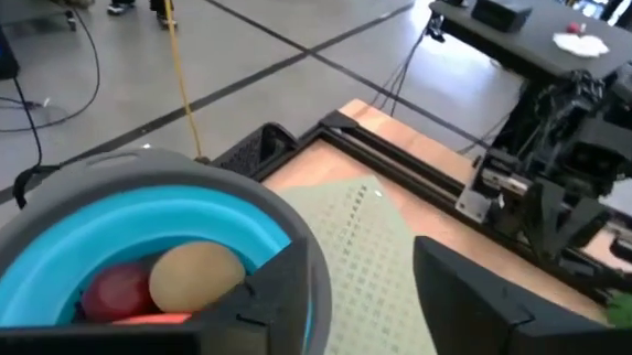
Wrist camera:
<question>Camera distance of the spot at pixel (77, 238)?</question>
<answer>24.8 cm.</answer>
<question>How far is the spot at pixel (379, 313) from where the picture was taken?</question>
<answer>30.1 cm.</answer>
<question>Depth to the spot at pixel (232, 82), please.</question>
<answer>234.2 cm.</answer>
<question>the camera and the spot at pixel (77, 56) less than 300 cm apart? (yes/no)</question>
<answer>Yes.</answer>
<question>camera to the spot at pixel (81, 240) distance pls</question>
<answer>24.9 cm.</answer>
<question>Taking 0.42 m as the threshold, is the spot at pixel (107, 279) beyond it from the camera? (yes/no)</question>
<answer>No.</answer>
